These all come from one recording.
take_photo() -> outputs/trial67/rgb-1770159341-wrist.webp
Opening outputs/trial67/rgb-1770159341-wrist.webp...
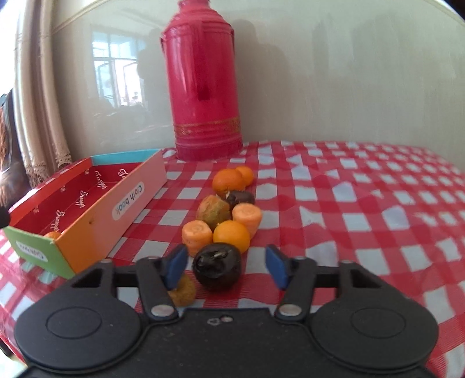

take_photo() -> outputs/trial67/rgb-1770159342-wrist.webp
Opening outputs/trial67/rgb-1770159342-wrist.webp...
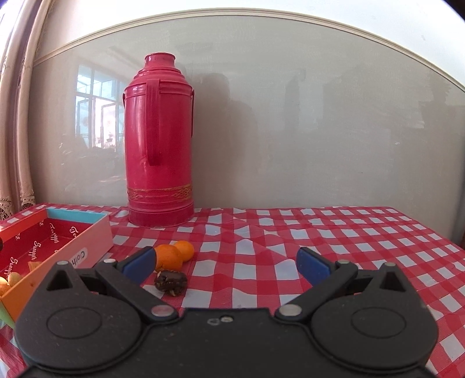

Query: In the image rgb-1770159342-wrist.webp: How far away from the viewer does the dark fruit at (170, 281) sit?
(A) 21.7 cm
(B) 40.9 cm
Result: (A)
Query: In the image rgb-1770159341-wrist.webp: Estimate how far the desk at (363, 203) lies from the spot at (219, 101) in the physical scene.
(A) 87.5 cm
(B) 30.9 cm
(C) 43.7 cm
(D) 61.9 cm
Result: (B)
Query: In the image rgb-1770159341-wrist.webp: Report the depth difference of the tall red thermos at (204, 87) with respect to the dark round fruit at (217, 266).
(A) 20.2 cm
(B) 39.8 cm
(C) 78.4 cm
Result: (A)
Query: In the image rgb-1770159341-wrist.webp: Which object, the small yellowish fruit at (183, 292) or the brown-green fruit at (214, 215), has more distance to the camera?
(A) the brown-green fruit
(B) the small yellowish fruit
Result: (A)
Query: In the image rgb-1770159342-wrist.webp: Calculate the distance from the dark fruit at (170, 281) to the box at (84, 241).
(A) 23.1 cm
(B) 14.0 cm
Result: (B)
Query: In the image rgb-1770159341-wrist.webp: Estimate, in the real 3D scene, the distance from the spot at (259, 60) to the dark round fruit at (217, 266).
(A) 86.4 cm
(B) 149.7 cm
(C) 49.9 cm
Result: (C)
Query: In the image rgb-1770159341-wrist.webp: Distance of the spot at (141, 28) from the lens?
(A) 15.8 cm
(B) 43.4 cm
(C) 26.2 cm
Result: (B)
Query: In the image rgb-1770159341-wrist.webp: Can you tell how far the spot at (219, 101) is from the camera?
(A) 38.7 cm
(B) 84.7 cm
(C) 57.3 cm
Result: (A)
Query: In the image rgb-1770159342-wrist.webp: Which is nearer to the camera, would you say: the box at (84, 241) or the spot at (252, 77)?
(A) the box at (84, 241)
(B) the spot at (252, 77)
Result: (A)
